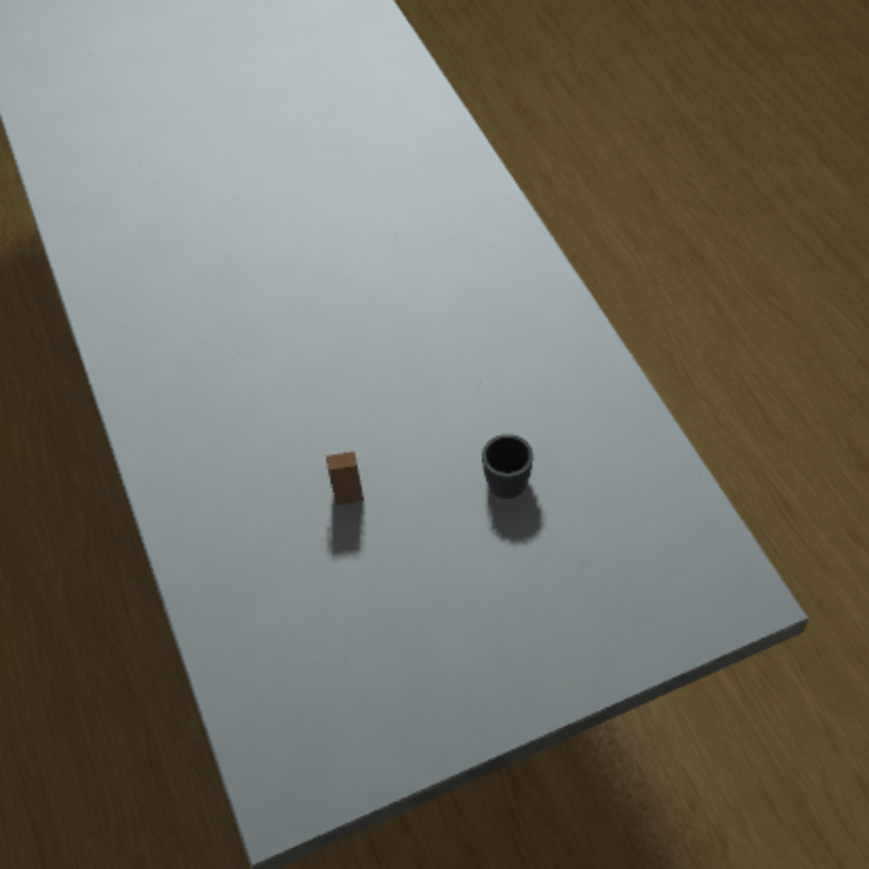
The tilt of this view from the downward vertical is 36°.
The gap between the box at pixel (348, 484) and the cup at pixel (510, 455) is 4 inches.
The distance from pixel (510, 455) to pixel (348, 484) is 6 inches.
